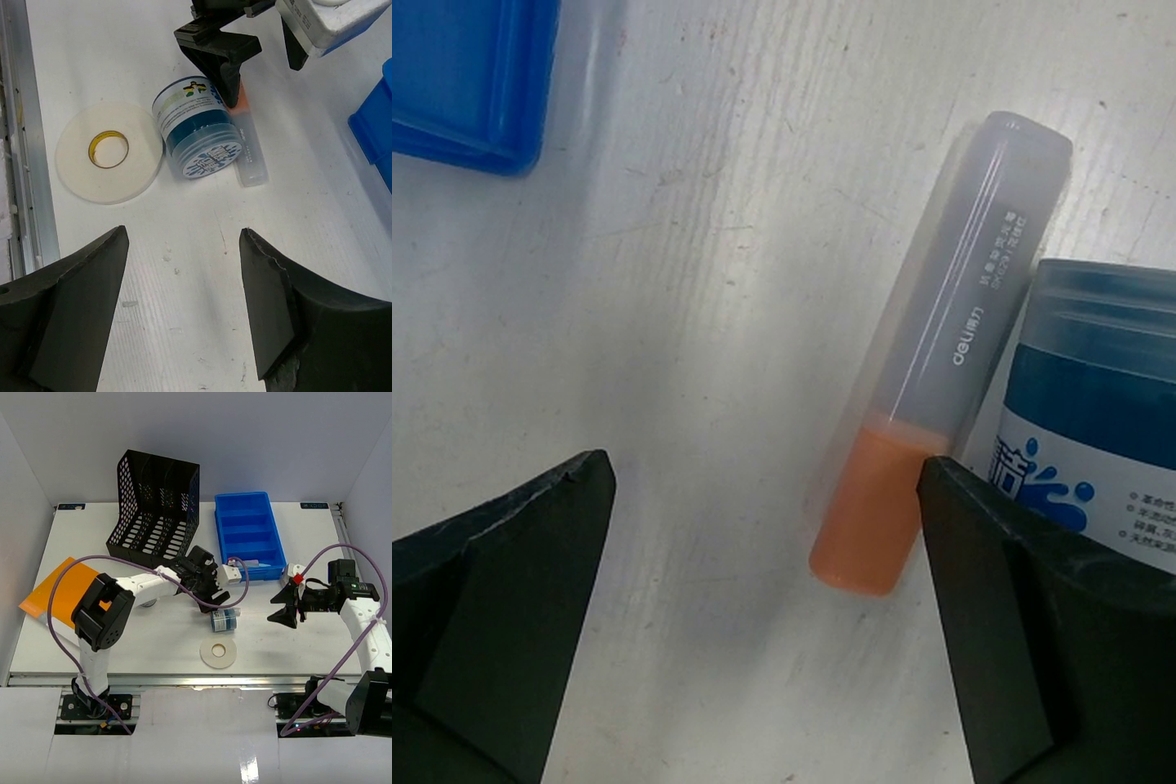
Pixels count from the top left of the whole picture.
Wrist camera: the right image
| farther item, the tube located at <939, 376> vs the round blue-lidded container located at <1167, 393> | tube |
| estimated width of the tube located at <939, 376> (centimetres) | 3.1 |
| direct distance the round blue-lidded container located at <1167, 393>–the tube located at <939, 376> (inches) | 2.4 |
